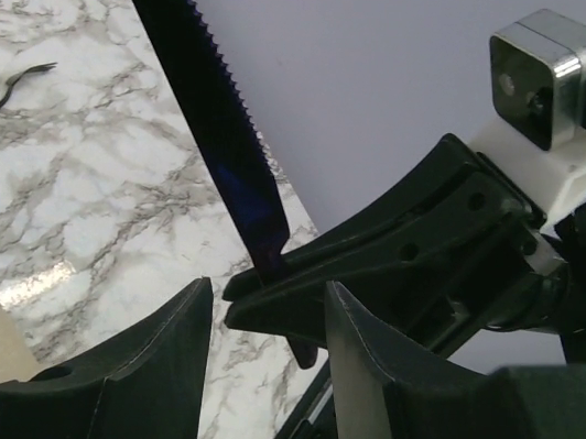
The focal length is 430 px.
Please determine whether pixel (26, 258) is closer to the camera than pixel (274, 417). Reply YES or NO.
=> YES
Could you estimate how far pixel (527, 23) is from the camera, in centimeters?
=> 17.3 cm
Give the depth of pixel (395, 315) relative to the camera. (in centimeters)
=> 20.0 cm
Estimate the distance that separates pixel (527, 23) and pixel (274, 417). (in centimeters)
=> 52.1 cm
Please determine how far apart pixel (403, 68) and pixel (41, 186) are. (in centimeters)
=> 50.9 cm
